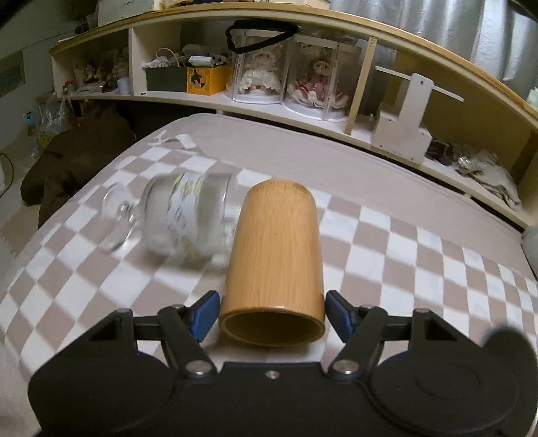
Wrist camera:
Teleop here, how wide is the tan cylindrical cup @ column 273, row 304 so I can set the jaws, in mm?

55 mm

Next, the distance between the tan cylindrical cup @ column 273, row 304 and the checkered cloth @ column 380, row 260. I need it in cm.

17.2 cm

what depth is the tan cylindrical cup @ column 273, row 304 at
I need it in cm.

11.7 cm

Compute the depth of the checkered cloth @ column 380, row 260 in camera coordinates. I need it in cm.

24.7 cm

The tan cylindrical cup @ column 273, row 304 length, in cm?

11.6 cm

